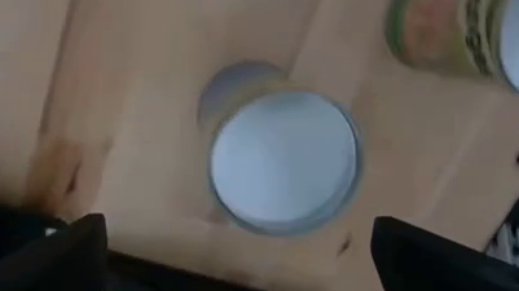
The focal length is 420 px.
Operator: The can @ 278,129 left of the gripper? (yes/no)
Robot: no
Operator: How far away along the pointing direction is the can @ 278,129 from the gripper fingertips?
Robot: 6.9 cm or so.
